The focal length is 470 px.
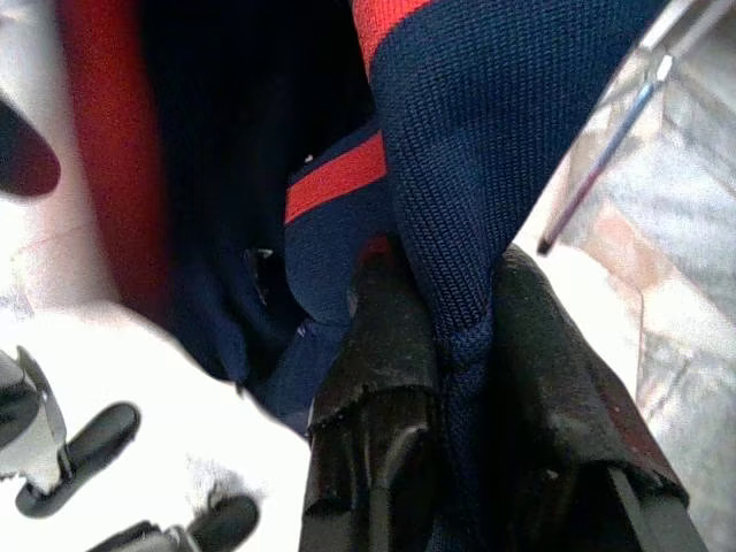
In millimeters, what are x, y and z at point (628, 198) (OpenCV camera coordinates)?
(571, -154, 1024)

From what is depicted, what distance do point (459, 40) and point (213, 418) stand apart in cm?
77.0

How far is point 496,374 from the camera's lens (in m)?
0.06

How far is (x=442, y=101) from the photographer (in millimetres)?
62

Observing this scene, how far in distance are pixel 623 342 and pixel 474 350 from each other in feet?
3.18

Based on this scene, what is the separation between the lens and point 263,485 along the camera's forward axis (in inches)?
28.00

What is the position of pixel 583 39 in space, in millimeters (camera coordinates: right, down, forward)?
(27, -29, 58)

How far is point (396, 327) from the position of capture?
0.06 metres

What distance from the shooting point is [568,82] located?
0.199 ft

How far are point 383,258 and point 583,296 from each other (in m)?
0.95

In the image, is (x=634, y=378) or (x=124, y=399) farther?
(x=634, y=378)

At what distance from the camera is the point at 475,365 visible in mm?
65

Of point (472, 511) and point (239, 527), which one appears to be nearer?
point (472, 511)

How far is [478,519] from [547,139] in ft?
0.17

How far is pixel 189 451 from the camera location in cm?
71.2

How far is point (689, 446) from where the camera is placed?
2.758 ft

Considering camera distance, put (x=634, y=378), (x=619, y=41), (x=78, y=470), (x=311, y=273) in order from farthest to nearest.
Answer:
(x=634, y=378), (x=78, y=470), (x=311, y=273), (x=619, y=41)

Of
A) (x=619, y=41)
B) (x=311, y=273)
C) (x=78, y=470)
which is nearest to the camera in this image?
(x=619, y=41)

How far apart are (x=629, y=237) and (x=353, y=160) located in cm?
103.5

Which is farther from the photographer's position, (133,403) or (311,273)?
(133,403)

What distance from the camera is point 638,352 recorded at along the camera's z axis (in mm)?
894

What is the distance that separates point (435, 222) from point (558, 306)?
0.02 meters

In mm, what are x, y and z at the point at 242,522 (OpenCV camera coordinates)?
(-184, 368, 673)
